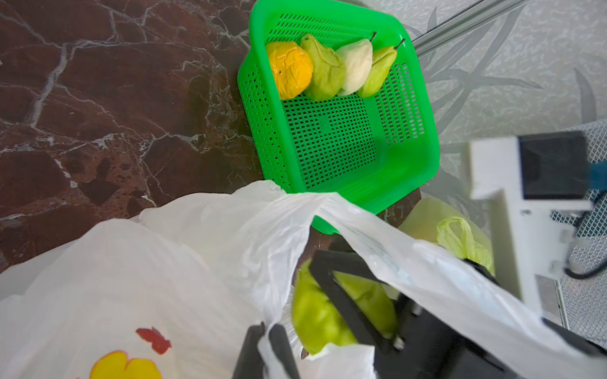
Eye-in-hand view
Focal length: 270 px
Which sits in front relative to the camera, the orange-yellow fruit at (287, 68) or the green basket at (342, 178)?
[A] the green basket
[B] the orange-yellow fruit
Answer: [B] the orange-yellow fruit
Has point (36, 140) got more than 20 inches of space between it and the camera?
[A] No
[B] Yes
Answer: [A] No
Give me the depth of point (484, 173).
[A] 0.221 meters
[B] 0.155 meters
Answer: [B] 0.155 meters
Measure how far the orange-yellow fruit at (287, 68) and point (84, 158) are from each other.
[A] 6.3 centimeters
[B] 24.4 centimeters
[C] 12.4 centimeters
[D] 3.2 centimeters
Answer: [B] 24.4 centimeters
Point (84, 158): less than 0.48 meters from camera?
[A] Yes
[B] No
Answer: [A] Yes
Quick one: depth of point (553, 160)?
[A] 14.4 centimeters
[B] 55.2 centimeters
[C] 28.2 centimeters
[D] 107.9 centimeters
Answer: [A] 14.4 centimeters
